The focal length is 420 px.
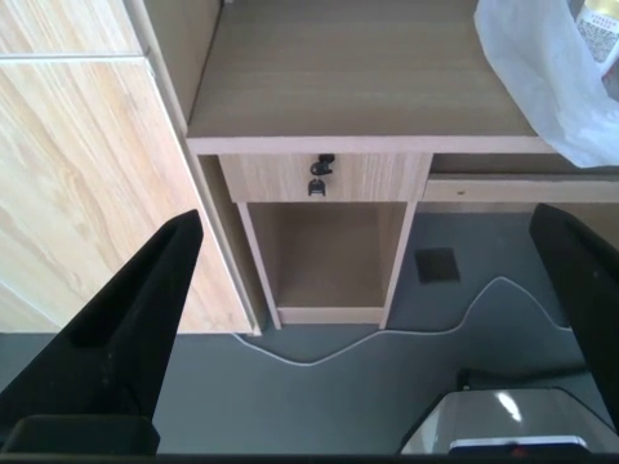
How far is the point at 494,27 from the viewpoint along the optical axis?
0.603 m

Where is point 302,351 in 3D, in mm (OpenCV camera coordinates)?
(-20, 319, 1125)

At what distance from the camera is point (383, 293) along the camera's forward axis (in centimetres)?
102.7

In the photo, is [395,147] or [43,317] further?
[43,317]

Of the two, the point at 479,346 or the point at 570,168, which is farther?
the point at 479,346

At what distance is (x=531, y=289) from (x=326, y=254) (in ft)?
1.988

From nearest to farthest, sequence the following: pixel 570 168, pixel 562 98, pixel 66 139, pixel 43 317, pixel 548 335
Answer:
pixel 562 98, pixel 66 139, pixel 570 168, pixel 43 317, pixel 548 335

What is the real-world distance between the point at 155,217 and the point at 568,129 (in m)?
0.592

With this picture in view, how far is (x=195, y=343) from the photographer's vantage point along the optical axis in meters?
1.150

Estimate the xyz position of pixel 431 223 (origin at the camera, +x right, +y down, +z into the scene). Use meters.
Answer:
(0.386, -0.025, 1.343)

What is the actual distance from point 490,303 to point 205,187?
2.944 feet

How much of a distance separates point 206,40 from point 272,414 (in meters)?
0.833

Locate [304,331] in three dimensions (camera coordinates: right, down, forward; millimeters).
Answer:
(-13, 274, 1154)

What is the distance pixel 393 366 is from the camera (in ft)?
3.571

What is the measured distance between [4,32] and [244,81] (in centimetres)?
27.8

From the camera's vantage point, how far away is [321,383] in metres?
1.072

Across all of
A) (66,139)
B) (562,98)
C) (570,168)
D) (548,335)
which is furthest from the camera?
(548,335)

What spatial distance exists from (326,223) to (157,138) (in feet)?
2.305

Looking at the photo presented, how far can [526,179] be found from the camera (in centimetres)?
63.1

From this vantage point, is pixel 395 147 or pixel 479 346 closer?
pixel 395 147

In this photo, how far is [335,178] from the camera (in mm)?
628

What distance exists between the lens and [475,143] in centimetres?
55.0

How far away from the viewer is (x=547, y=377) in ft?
3.460
